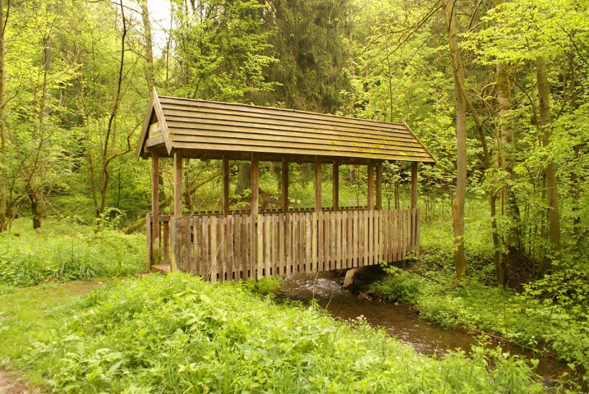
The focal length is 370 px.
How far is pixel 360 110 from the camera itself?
14.2 metres

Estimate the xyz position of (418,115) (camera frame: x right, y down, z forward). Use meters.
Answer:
(5.48, -3.58, 16.14)

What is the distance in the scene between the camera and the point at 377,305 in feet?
30.7

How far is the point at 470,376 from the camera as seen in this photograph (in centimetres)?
381

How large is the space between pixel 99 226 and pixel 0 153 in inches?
126

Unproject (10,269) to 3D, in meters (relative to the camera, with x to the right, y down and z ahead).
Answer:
(-5.38, 1.37, 6.92)

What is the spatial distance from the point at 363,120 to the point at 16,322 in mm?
8693

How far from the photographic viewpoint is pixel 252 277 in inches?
294

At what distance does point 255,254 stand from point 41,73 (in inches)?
368

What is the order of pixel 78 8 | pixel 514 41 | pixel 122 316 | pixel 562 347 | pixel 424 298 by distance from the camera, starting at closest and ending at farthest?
1. pixel 122 316
2. pixel 562 347
3. pixel 514 41
4. pixel 424 298
5. pixel 78 8

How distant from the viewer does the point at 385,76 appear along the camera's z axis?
14969 millimetres

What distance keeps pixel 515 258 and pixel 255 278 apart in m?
6.99

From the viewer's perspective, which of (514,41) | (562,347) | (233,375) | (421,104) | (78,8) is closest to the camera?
(233,375)

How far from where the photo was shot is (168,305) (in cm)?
411

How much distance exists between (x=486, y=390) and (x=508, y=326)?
159 inches

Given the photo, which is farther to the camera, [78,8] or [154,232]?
[78,8]

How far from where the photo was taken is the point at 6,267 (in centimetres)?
695

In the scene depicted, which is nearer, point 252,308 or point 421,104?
point 252,308

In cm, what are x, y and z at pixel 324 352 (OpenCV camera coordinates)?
(30, 156, 367)

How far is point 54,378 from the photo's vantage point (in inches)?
128

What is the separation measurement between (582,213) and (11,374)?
918 cm

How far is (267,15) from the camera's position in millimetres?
13875

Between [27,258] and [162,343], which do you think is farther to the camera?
[27,258]
